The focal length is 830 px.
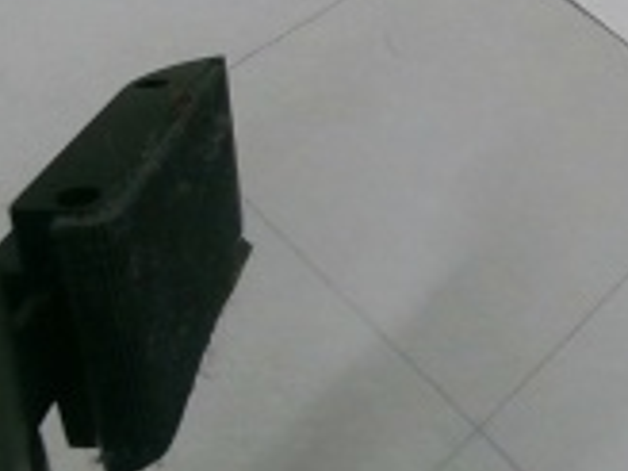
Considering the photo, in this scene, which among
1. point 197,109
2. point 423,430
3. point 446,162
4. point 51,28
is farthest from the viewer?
point 51,28

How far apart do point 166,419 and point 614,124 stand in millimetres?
123

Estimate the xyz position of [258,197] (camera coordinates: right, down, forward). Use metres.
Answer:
(-0.010, -0.008, 0.167)

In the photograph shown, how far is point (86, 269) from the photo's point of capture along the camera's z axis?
81mm

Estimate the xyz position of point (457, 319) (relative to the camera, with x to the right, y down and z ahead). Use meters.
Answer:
(0.027, 0.015, 0.152)

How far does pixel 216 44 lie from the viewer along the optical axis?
0.188 metres

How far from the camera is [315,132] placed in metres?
0.175

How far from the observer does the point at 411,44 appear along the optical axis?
0.615ft

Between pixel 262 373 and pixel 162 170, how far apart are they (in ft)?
0.217

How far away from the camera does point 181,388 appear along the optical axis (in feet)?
0.318

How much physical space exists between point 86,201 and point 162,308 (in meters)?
0.014

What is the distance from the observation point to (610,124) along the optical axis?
17.4 cm

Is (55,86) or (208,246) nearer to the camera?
(208,246)

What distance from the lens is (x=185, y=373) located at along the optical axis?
99mm

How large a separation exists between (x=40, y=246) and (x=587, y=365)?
10.1 cm

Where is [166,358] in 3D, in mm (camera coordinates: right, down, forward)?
(-15, 13, 92)

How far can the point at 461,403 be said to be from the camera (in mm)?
144

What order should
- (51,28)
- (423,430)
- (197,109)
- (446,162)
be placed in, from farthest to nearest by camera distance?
(51,28) > (446,162) > (423,430) > (197,109)

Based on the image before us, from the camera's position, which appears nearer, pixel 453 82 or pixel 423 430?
pixel 423 430

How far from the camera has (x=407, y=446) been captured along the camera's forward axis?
141 millimetres

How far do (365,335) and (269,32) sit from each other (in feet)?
0.253

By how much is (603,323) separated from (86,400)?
0.325 ft

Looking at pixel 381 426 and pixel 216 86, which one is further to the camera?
pixel 381 426
